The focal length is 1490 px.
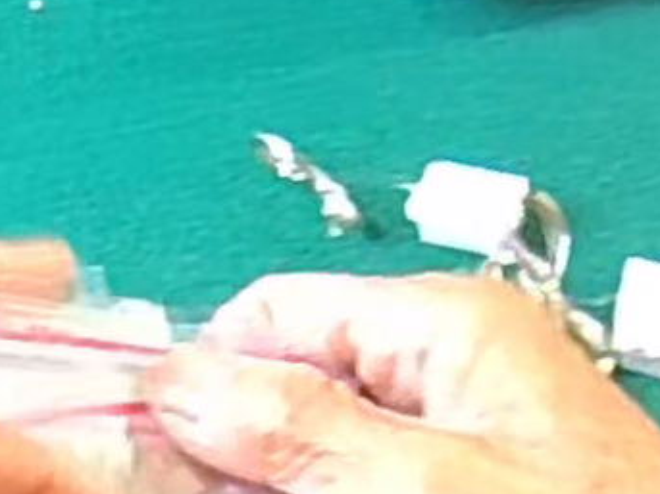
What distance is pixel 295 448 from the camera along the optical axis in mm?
258

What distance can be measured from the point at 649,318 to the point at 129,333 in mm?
149

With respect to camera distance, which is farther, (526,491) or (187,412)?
(187,412)

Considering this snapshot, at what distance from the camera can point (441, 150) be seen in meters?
0.43

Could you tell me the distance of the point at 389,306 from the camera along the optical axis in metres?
0.28

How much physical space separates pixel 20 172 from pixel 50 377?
6.35 inches

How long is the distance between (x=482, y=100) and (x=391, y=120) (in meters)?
0.03

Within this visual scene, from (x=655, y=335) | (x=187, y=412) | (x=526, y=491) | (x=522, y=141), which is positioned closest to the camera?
(x=526, y=491)

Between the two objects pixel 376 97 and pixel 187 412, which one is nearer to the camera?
pixel 187 412

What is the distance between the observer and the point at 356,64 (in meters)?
0.45

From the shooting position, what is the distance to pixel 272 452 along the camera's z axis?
10.22 inches

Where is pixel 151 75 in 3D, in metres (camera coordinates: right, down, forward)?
(-0.054, -0.051, 0.443)

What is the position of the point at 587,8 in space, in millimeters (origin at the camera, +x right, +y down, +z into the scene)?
(80, -74, 470)

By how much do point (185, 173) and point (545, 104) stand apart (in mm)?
107

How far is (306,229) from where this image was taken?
401 mm

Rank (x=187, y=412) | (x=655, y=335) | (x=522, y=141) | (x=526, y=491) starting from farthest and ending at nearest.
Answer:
1. (x=522, y=141)
2. (x=655, y=335)
3. (x=187, y=412)
4. (x=526, y=491)

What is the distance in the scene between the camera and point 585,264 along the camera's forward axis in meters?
0.40

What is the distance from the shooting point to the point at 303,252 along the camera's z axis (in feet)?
1.31

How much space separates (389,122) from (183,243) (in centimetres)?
7.3

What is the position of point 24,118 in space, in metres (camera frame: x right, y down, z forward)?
(-0.089, -0.038, 0.430)

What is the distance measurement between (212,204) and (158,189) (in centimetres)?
1.6

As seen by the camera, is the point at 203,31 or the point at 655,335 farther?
the point at 203,31

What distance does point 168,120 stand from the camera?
0.43m
